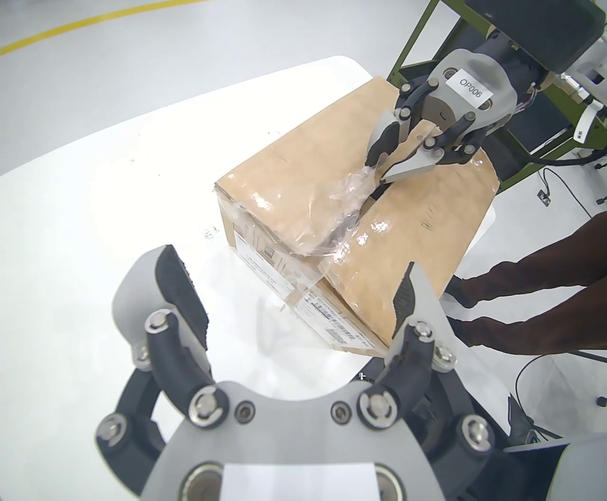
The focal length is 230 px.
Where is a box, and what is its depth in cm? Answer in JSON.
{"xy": [300, 216], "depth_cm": 22.2}
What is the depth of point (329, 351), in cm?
34.4
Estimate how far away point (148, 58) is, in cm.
140.0
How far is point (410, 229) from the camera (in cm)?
24.1
